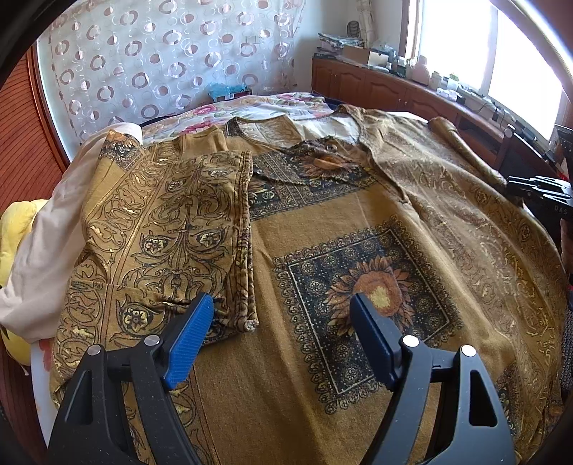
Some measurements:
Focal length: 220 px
1. How far would I have to move to get from the long patterned panel at 172,229 to the garment at 322,411 in a straight line?
[A] 15.5 cm [B] 28.6 cm
A
2. How far would I have to move to get from the point at 196,274 to the dark sunflower square at 389,292 in a straight line?
[A] 53.2 cm [B] 32.5 cm [C] 12.1 cm [D] 19.8 cm
C
3. How far would I have to move to get from the point at 465,285 to the point at 438,168 in a straight line?
[A] 132.5 cm [B] 14.6 cm [C] 63.5 cm [D] 30.4 cm
B
4. How far would I have to move to get from the point at 260,61 to the point at 322,222 in a straight line?
[A] 113.1 cm [B] 201.2 cm
B
5. How far would I have to move to get from the point at 435,310 to the point at 291,297 in a straight line?
[A] 9.3 cm [B] 32.3 cm [C] 5.0 cm [D] 17.3 cm
A
